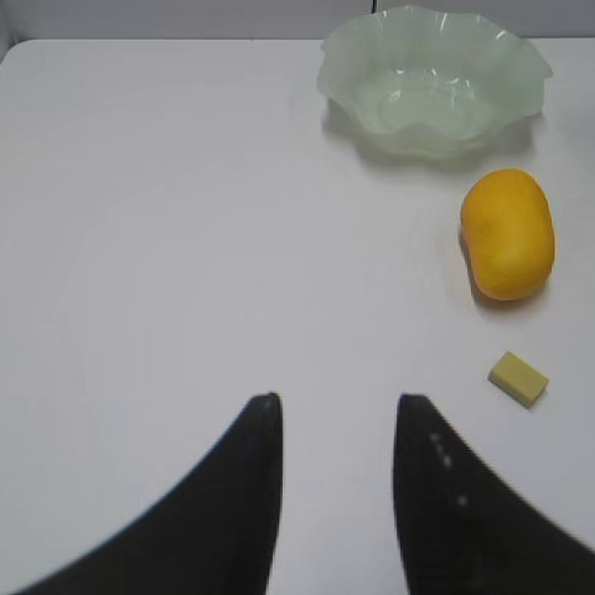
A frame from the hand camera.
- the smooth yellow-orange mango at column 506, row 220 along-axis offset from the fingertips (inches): 12.5
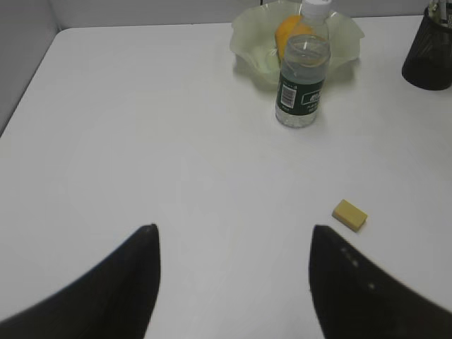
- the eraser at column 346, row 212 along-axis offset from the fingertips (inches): 9.3
